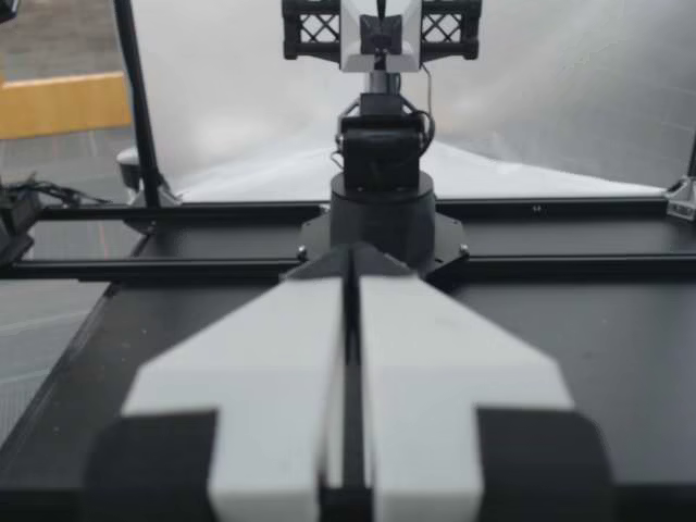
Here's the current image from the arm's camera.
* **pixel column 377, row 197 observed depth:** 74.3 cm
* **deeper of pixel column 671, row 289 and pixel column 598, row 365:** pixel column 671, row 289
* **nearer to lens (pixel column 667, row 235 / pixel column 34, row 96):** pixel column 667, row 235
* **camera distance pixel column 273, row 111 minus pixel column 327, row 210:** 17.3 cm
* **pixel column 598, row 365 to pixel column 377, row 197 straight line:** 28.0 cm
